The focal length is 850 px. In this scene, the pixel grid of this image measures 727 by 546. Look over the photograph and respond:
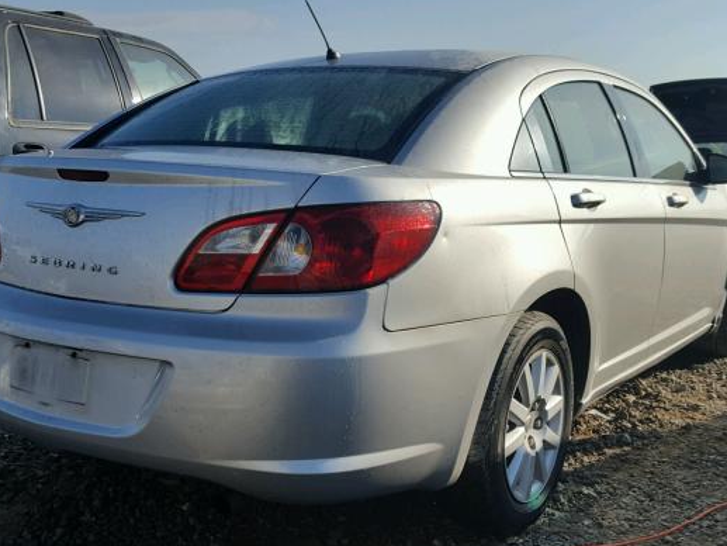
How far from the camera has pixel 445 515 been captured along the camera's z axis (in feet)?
9.53

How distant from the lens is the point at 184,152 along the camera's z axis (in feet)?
8.15

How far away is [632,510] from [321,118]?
177 centimetres

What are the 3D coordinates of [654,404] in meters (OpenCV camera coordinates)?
(1.44, 0.65, 4.26)

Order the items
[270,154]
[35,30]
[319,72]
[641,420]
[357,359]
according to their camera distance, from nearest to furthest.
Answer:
[357,359] < [270,154] < [319,72] < [641,420] < [35,30]

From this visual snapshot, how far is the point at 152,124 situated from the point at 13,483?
138cm

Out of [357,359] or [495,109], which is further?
[495,109]

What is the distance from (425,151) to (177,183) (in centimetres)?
72

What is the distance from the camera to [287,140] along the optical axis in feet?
8.70

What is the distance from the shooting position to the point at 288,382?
6.71 ft

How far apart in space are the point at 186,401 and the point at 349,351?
42 cm

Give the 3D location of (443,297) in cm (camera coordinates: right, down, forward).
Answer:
(21, 7, 228)

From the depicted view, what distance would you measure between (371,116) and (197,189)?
0.73 metres

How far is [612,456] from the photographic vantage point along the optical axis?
359 centimetres

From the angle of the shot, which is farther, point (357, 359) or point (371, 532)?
point (371, 532)

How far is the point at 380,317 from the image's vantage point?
84.1 inches

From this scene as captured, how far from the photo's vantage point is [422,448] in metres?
2.29

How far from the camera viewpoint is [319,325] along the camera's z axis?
6.83ft

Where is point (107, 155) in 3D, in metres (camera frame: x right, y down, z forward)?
(-0.74, -0.34, 2.46)

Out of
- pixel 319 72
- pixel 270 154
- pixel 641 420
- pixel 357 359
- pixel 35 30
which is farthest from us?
pixel 35 30

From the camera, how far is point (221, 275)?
6.98 ft

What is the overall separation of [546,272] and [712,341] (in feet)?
8.65

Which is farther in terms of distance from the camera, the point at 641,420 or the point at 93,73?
the point at 93,73
